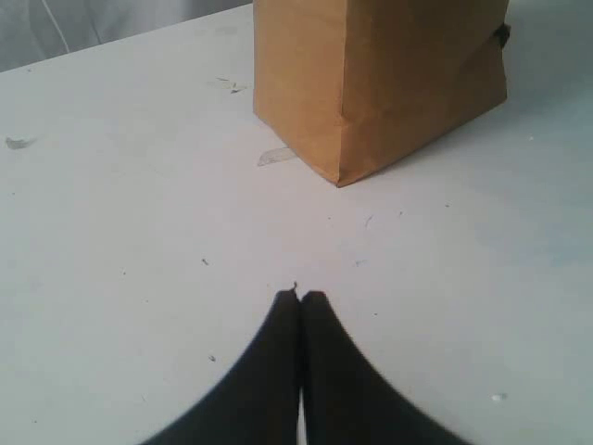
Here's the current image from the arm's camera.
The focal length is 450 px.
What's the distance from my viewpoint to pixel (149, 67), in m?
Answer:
The camera is separated from pixel (149, 67) by 0.602 m.
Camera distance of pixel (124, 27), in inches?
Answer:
The estimated depth of pixel (124, 27) from the camera is 28.6 in.
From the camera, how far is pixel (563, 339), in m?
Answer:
Pixel (563, 339) has a depth from the camera of 0.255 m.
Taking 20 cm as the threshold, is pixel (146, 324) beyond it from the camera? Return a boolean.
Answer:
true
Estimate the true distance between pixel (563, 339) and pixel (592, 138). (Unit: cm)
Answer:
Straight-line distance, pixel (563, 339) to pixel (592, 138): 21.7 cm.
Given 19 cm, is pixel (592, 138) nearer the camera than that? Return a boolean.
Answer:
false
